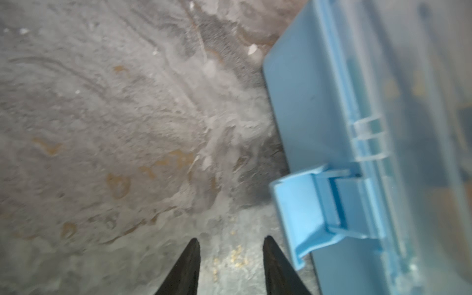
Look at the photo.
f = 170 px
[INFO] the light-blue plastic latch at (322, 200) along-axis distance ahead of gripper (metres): 0.027
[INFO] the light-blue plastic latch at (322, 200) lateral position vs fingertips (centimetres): right by 6.4
